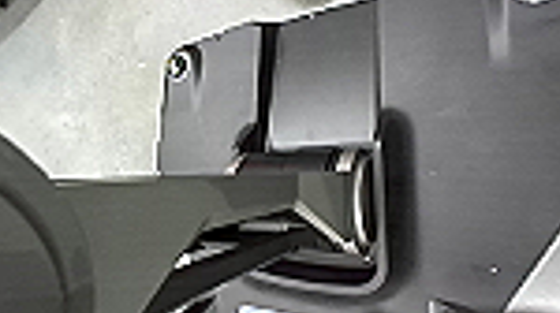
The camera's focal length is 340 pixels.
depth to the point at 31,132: 1.456 m
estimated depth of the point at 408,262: 0.384 m
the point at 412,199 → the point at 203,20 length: 0.824 m
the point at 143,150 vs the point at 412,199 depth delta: 0.703 m
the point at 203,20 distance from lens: 0.974 m
